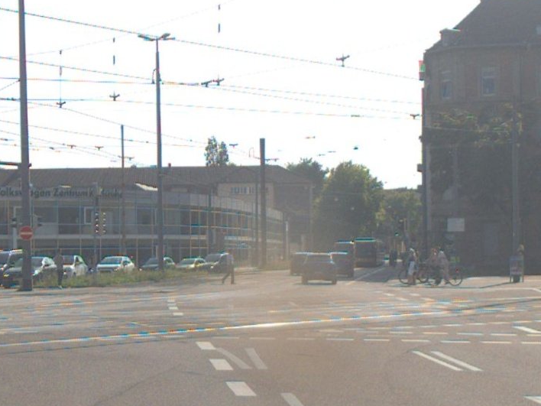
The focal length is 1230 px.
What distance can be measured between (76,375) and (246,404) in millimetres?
3391

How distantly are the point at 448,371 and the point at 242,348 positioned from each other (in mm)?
4103

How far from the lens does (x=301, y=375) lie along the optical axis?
16397 millimetres

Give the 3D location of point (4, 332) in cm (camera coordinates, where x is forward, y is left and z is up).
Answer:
(2395, 525, -244)

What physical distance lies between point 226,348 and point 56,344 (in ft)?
9.56

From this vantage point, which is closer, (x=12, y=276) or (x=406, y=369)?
(x=406, y=369)

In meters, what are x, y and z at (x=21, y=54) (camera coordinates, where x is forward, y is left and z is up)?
(53.77, 10.94, 6.22)

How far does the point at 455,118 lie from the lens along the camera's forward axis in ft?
268

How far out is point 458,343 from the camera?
2189cm

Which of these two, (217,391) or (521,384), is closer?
(217,391)

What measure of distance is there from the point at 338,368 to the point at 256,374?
154cm

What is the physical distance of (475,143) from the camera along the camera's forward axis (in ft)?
264

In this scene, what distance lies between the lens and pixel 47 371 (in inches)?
644

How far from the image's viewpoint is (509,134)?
80.5m

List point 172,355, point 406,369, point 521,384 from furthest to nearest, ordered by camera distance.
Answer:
point 172,355 > point 406,369 > point 521,384

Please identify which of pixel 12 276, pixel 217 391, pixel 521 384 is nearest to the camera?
pixel 217 391

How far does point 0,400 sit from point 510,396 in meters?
5.87

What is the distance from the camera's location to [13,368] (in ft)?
54.8

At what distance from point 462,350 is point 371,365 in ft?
8.85

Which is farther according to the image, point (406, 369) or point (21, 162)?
point (21, 162)

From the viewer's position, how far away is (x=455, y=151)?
267 ft

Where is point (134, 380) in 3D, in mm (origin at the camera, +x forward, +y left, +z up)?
(15360, 1710, -2125)

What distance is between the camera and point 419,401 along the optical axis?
1380 centimetres
